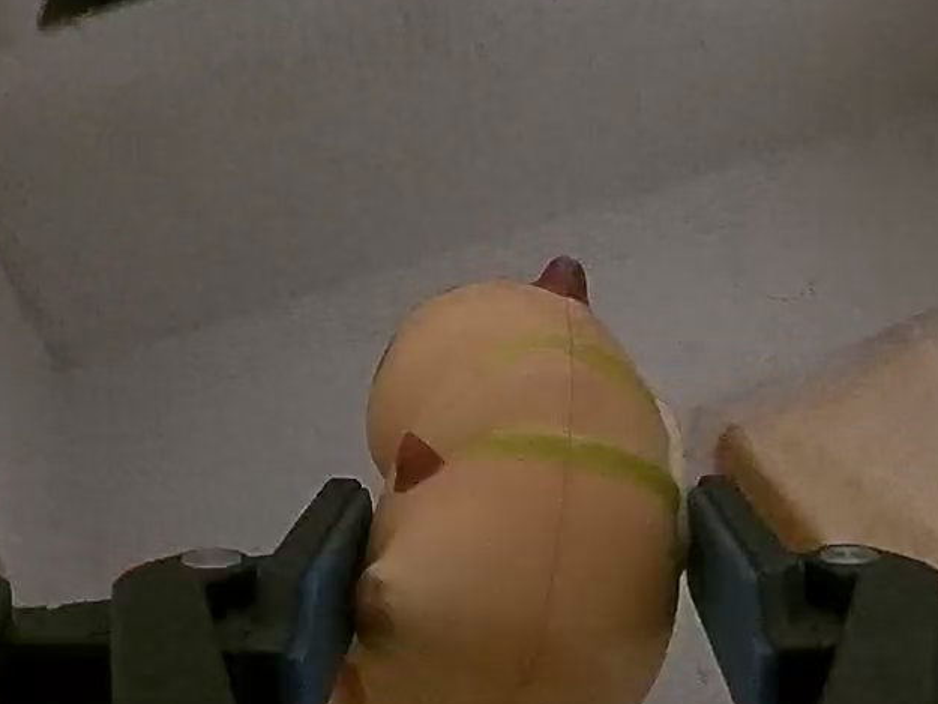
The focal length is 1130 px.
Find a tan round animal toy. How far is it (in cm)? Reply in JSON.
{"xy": [518, 587], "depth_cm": 12.7}
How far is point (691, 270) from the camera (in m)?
0.302
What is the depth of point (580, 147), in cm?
28.6
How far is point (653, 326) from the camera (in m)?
0.292
